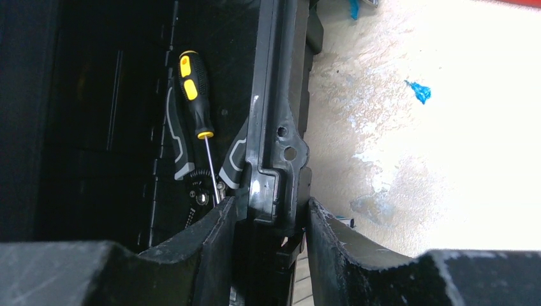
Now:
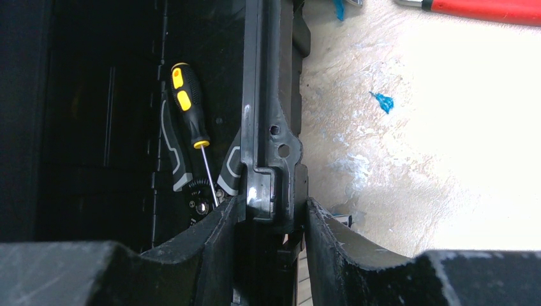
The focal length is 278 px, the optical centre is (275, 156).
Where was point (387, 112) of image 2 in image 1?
[423, 102]
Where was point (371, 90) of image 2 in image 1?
[407, 78]
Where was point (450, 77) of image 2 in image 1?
[494, 67]
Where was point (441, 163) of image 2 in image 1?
[480, 158]
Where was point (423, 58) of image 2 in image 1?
[466, 46]
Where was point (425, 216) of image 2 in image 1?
[458, 212]
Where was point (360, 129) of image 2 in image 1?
[393, 119]
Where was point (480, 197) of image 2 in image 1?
[521, 196]
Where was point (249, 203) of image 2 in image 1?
moved
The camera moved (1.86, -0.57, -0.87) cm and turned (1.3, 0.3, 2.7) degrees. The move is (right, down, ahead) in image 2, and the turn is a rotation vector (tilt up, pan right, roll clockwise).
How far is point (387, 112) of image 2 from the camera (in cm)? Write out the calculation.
Same point in image 1: (423, 102)
Lens distortion: small
With the camera's turn undone = (423, 102) rotated by (-1.3, -0.3, -2.7) degrees = (418, 102)
Disparity in x = 418 - 387 = 31 px
Pixels from centre = 418 - 275 = 143 px
Depth = (focal length · move right - pixels from centre · move ahead) / disparity = (278 · 1.86 - 143 · (-0.87)) / 31 = (517.08 - (-124.41)) / 31 = 641.49 / 31 = 20.7 cm
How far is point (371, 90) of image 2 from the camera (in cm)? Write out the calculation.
Same point in image 1: (407, 78)
Lens distortion: small
With the camera's turn undone = (407, 78) rotated by (-1.3, -0.3, -2.7) degrees = (401, 79)
Disparity in x = 401 - 371 = 30 px
Pixels from centre = 401 - 275 = 126 px
Depth = (focal length · move right - pixels from centre · move ahead) / disparity = (278 · 1.86 - 126 · (-0.87)) / 30 = (517.08 - (-109.62)) / 30 = 626.7 / 30 = 20.9 cm
